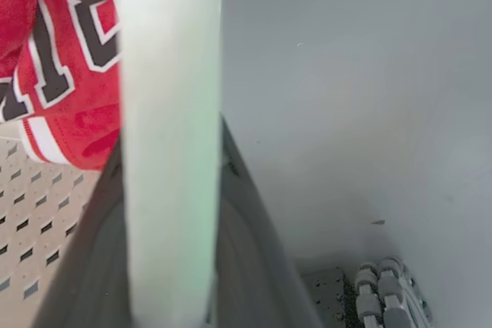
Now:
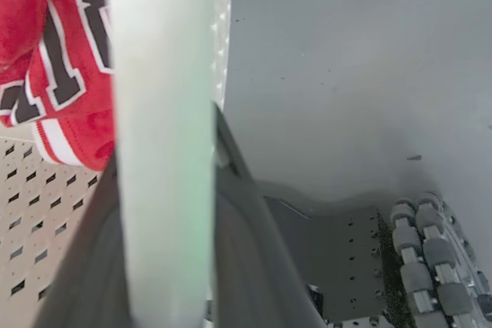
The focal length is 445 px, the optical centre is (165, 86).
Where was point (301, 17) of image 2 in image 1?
[275, 79]
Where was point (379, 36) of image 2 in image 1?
[348, 102]
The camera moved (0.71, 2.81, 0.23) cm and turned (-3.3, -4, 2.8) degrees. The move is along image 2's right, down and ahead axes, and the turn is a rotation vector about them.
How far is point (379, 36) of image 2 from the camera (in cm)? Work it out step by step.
In image 1: (348, 102)
Lens distortion: small
Without the rotation = (348, 102) rotated by (3.3, 4, -2.8) degrees = (385, 66)
Parallax in y = 66 - 36 = 30 px
Pixels from centre = 66 - 86 = -20 px
Depth = (focal length * move down - pixels from centre * move ahead) / parallax = (445 * 2.81 - (-20) * 0.23) / 30 = (1250.45 - (-4.6)) / 30 = 1255.05 / 30 = 41.8 cm
